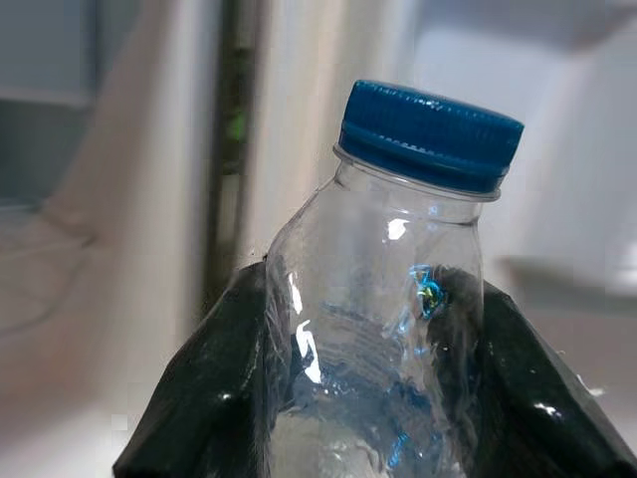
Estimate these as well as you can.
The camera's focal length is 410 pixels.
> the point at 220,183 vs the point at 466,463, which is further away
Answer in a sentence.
Out of the point at 220,183 and the point at 466,463, the one further from the camera is the point at 220,183.
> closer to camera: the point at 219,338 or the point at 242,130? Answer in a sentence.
Between the point at 219,338 and the point at 242,130, the one that comes first in depth is the point at 219,338.
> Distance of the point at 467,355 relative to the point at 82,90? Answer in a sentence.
The actual distance between the point at 82,90 and the point at 467,355 is close to 276 millimetres.
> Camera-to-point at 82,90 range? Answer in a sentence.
The point at 82,90 appears at a camera distance of 251 millimetres.
